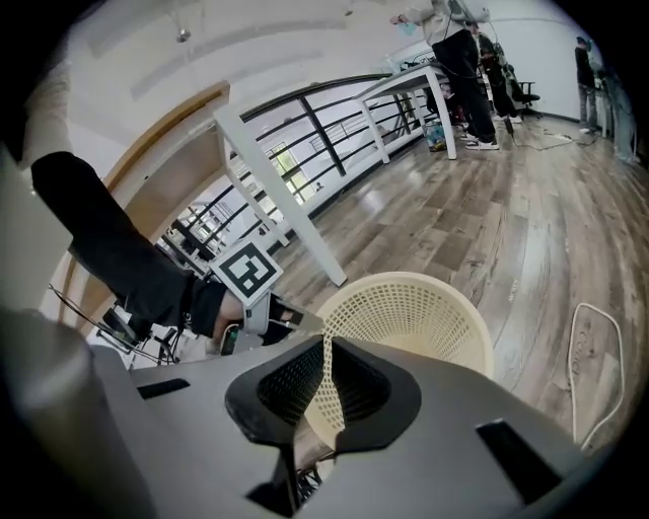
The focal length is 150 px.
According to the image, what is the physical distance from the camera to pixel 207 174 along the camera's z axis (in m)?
0.671

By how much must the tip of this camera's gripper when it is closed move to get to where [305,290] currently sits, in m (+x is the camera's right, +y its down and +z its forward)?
(-0.096, 0.086, 0.615)

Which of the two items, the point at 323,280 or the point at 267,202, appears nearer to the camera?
the point at 323,280

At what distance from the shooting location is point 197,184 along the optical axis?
0.677 meters

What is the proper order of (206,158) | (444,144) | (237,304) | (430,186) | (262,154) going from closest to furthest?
(237,304), (262,154), (206,158), (430,186), (444,144)

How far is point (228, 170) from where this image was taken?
0.782 m

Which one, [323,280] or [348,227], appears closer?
[323,280]

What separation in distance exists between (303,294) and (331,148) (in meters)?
1.313

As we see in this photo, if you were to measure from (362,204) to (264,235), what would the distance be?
2.857ft

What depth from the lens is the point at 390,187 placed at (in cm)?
101.1

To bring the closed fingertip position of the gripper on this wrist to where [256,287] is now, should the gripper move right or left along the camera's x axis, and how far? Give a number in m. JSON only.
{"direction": "left", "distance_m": 0.078}

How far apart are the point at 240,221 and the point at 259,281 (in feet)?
3.858

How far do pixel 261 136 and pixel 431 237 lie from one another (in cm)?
132.5

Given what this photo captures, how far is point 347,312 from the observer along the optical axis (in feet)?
0.931

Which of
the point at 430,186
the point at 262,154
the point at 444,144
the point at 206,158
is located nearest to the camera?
the point at 262,154

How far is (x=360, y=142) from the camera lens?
53.94 inches

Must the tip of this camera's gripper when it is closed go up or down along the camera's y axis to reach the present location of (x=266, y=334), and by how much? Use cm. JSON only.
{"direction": "down", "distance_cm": 5.1}

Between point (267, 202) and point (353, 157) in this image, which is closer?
point (267, 202)

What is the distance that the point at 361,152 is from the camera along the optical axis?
1.503 metres

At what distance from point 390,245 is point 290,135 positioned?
122.0cm

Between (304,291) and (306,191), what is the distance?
1009mm

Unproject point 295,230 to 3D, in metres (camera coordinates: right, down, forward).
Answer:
(-0.099, -0.098, 0.470)

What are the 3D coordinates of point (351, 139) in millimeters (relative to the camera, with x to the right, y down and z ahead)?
(248, -1253, 1313)

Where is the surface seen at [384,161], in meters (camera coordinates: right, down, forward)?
(0.616, -1.069, 1.410)

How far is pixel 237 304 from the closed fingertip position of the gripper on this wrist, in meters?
0.114

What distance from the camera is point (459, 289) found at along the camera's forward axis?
0.377 m

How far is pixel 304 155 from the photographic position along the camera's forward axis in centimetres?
117.2
